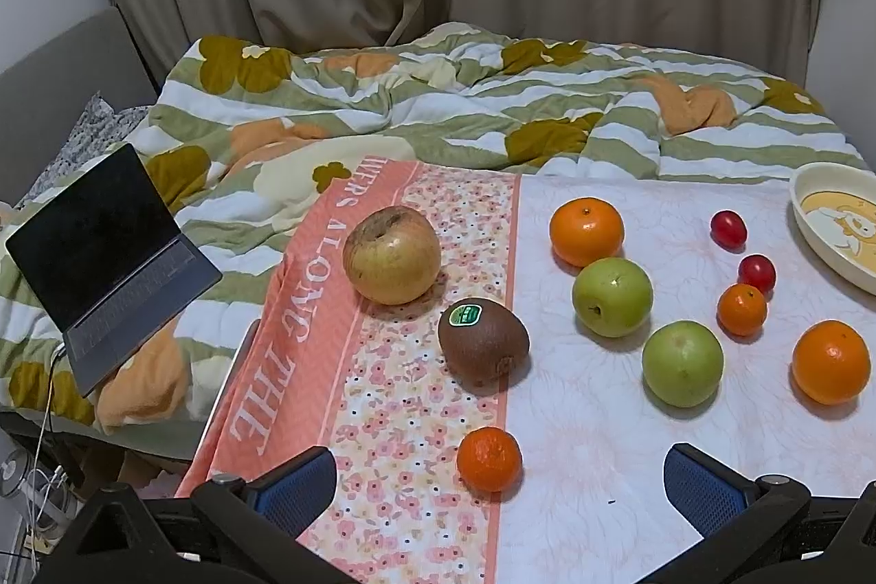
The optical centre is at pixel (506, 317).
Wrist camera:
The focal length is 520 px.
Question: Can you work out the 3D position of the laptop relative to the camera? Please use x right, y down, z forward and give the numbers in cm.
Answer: [-69.3, -13.5, 69.5]

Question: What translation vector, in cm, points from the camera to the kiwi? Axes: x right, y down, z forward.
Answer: [-1.1, 0.4, 31.3]

